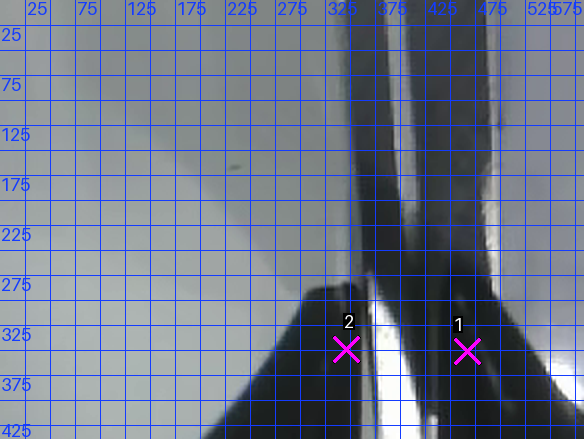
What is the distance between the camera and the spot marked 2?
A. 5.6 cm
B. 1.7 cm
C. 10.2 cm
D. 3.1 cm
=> C.
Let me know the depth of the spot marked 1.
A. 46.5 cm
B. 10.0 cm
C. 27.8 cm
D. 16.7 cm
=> B.
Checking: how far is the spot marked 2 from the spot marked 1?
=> 1.2 cm
